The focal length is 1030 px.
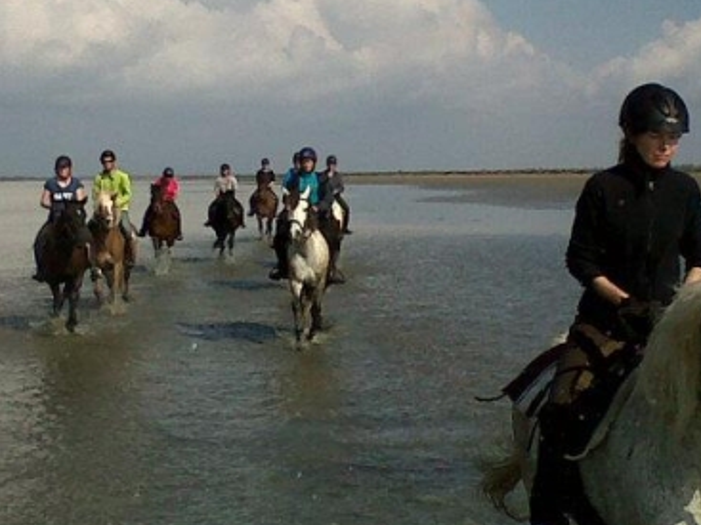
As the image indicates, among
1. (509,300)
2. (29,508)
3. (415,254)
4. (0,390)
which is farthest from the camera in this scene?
(415,254)

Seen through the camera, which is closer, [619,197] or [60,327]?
[619,197]

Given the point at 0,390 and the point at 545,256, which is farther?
the point at 545,256

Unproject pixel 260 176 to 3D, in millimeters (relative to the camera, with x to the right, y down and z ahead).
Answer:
(-2425, -2303, 27477)

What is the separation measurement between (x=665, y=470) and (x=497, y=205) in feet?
168

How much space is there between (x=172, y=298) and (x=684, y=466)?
15.2 m

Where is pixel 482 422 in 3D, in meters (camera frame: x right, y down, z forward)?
(1.20, 1.48, 10.04)

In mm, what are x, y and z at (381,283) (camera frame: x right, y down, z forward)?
(573, 401, 20871)

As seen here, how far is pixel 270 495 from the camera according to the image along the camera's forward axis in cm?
776

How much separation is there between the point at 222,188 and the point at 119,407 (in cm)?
1702

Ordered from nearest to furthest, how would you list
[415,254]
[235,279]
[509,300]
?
1. [509,300]
2. [235,279]
3. [415,254]

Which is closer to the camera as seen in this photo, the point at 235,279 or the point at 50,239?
the point at 50,239

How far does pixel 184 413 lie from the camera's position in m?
10.2

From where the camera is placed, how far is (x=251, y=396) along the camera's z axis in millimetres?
10968

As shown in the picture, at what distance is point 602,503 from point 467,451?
423 centimetres

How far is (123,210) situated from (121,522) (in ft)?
37.6

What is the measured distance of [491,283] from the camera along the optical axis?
20204 mm

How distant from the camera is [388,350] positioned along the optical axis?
1362 centimetres

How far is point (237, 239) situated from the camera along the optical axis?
34003 millimetres

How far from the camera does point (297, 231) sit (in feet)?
46.4

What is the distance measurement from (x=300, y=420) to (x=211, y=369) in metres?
2.73

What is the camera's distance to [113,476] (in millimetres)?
8136

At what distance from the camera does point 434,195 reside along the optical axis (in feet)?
239
